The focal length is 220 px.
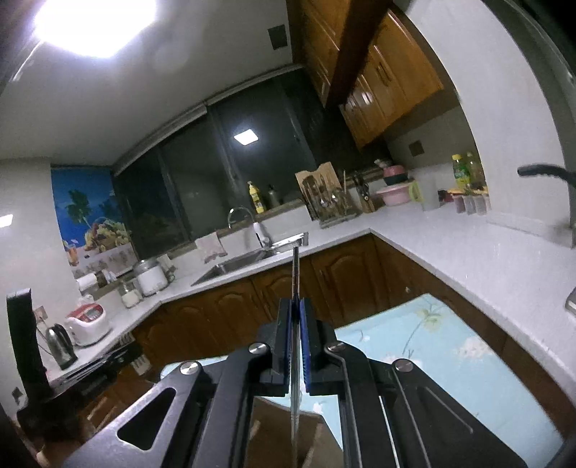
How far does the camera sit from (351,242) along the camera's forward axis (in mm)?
1151

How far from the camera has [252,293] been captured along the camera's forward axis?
1.258m

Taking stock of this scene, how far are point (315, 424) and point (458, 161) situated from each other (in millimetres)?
1130

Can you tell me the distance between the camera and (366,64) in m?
0.770

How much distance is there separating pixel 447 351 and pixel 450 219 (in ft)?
2.069

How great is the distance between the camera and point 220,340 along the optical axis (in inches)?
53.36

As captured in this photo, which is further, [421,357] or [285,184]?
[285,184]

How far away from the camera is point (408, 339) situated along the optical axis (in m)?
0.367

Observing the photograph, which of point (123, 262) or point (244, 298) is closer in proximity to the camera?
point (244, 298)

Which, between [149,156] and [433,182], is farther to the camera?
[149,156]

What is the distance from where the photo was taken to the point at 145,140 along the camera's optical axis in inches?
68.35

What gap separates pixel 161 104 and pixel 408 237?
2076 mm

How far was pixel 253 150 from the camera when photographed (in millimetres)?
1773

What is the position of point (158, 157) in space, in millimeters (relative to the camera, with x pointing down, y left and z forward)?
(-912, 1354, 1817)

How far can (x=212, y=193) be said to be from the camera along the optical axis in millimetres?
1877

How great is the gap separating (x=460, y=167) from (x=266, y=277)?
46.04 inches

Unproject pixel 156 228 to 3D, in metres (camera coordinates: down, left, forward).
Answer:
(-0.193, 1.409, 1.976)

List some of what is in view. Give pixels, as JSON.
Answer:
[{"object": "slim metal utensil", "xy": [295, 270]}]
